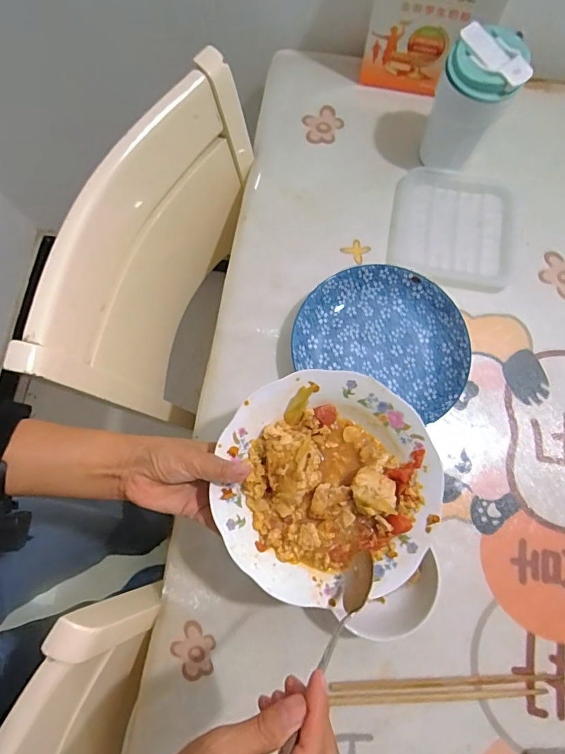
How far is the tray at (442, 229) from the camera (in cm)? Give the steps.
Edge pixels: (389, 229), (513, 229)
True size ≈ 16.0 cm
Apparent size = 513 - 389 = 124 px
Focal length ≈ 440 px
Distance = focal length × true size / apparent size = 440 × 16.0 / 124 = 56.8 cm
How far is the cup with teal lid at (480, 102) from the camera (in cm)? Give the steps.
Edge pixels: (501, 26), (453, 169)
True size ≈ 18.1 cm
Apparent size = √((501 - 453)² + (169 - 26)²) = 151 px
Distance = focal length × true size / apparent size = 440 × 18.1 / 151 = 52.7 cm
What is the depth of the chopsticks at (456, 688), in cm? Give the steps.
Edge pixels: (328, 690), (558, 681)
True size ≈ 23.2 cm
Apparent size = √((558 - 328)² + (690 - 681)²) = 230 px
Distance = focal length × true size / apparent size = 440 × 23.2 / 230 = 44.4 cm
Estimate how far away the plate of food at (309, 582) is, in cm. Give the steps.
Edge pixels: (326, 370), (326, 608)
True size ≈ 20.7 cm
Apparent size = 608 - 370 = 238 px
Distance = focal length × true size / apparent size = 440 × 20.7 / 238 = 38.3 cm
